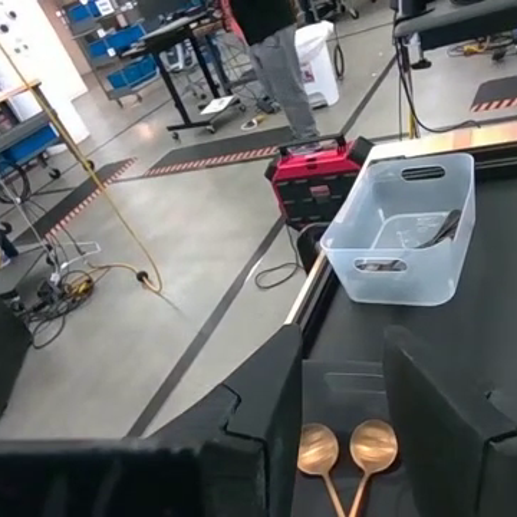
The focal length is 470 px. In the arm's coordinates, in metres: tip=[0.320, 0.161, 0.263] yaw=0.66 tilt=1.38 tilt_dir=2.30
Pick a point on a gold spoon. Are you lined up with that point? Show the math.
Gold spoon: pixel (375, 447)
Where the gripper would land if lowered straight down: below the picture
Gap right in the picture ≈ -0.036 m
Gap up in the picture ≈ 0.147 m
Picture right, in the arm's axes = (cos(yaw), sin(yaw)) = (cos(0.66), sin(0.66)) = (0.790, 0.613)
Picture up, in the arm's axes = (-sin(yaw), cos(yaw)) = (-0.613, 0.790)
Move = gap right * picture right + gap up * picture up = -0.036 * (0.790, 0.613) + 0.147 * (-0.613, 0.790) = (-0.119, 0.094) m
Goal = tip + move = (0.320, 0.161) + (-0.119, 0.094) = (0.201, 0.255) m
Distance to move = sqrt((-0.119)^2 + 0.094^2) = 0.152 m
Lined up (within 0.02 m)? 0.152 >= 0.02, so no
